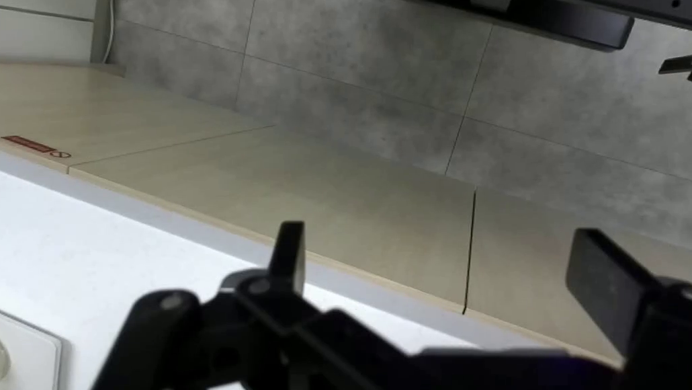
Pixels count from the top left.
Need depth of pixel (497, 363) from the camera. [cm] Leave out the unit.
9.5
Need depth of pixel (516, 328) from the camera. [cm] Leave out the unit.
45.9
Need depth of pixel (593, 97) from the camera. [cm] Leave out the unit.
122.3
Need depth of pixel (402, 73) from the camera. [cm] Leave out the unit.
132.2
Need depth of pixel (71, 77) from the camera. [cm] Leave out the unit.
112.8
Need depth of pixel (210, 215) from the camera. [cm] Leave out the unit.
54.5
